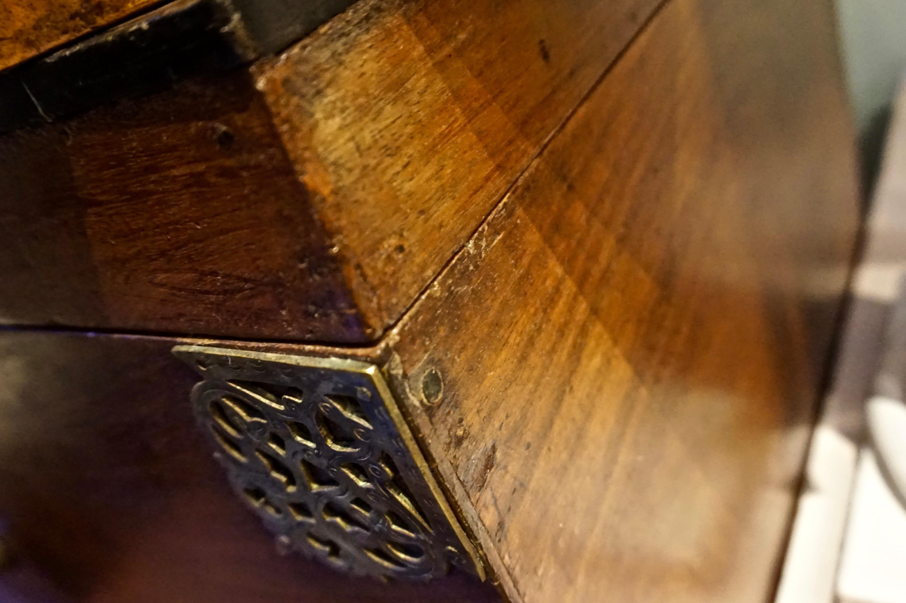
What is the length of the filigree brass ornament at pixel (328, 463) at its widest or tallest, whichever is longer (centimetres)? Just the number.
5.0
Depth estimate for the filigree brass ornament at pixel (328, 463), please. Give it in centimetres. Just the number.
10.8
